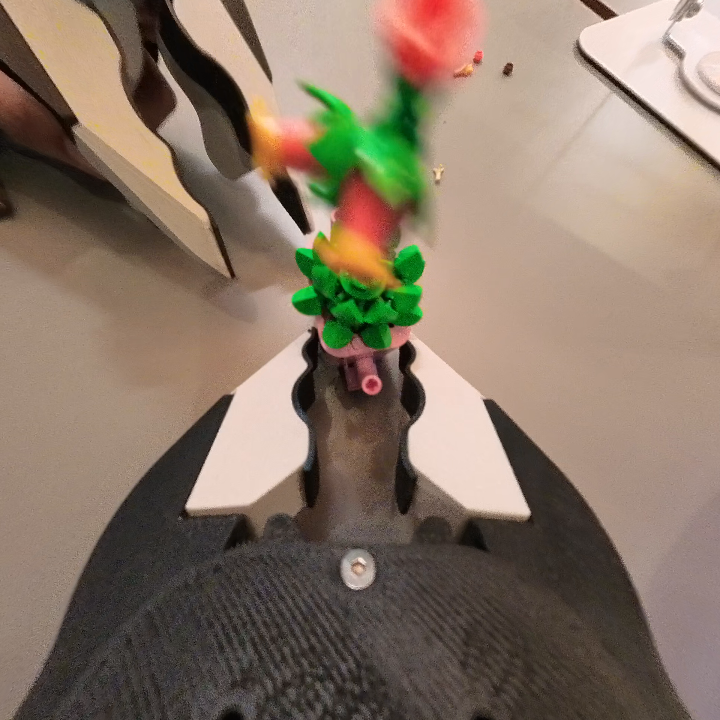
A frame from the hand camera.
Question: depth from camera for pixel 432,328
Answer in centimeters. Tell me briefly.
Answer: From where the picture was taken, pixel 432,328 is about 17.1 centimeters away.

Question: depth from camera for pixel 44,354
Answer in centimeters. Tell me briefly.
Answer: From where the picture was taken, pixel 44,354 is about 15.0 centimeters away.

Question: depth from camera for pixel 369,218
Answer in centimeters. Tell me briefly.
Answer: From where the picture was taken, pixel 369,218 is about 7.9 centimeters away.

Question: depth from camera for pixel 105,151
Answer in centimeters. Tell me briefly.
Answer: From where the picture was taken, pixel 105,151 is about 10.3 centimeters away.

